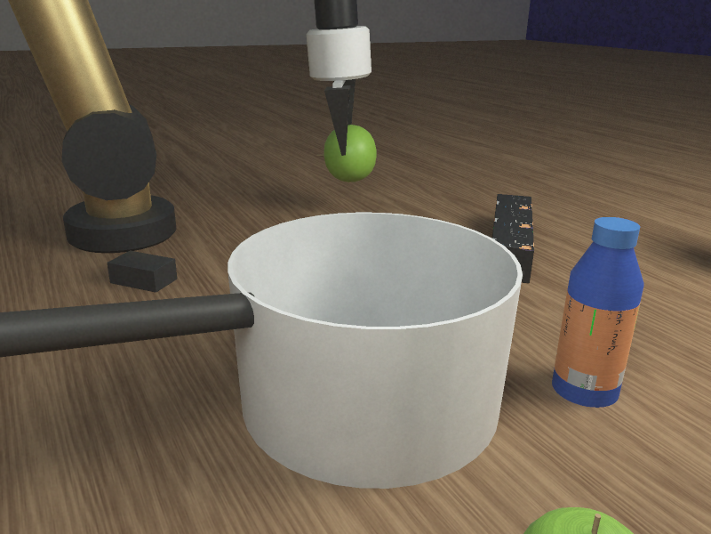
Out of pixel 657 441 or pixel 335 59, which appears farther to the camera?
pixel 335 59

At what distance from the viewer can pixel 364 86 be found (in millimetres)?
2123

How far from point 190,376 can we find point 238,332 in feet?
0.393

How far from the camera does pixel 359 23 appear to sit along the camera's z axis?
4105 millimetres

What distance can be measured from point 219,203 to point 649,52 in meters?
3.762

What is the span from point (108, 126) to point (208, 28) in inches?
129.18

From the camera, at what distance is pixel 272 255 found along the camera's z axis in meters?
0.487

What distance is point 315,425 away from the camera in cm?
37.2

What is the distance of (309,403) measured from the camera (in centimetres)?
36.7

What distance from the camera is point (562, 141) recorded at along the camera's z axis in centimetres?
135.0

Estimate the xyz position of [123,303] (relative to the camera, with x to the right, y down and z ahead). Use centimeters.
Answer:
(-12.4, 2.0, 33.1)

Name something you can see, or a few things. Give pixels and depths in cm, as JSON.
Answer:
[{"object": "block", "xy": [142, 271], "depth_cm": 62.8}, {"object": "box", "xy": [515, 230], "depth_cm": 70.3}]

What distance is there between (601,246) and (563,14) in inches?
182.01

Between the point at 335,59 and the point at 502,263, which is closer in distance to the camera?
the point at 502,263

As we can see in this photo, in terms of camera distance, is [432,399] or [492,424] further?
[492,424]

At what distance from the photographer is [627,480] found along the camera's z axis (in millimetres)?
395

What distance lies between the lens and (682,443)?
16.87 inches

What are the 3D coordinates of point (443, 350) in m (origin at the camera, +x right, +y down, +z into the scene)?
(0.050, 0.047, 0.350)
